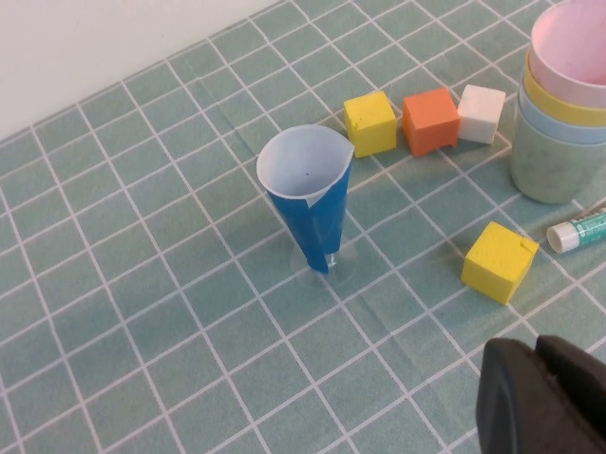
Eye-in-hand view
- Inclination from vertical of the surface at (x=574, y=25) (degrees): 18
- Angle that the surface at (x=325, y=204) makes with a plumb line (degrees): 7
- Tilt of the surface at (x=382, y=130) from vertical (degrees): 2
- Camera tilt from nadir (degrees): 33
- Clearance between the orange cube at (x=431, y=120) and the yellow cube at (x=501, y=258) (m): 0.10
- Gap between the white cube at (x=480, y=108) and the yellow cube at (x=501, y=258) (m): 0.10
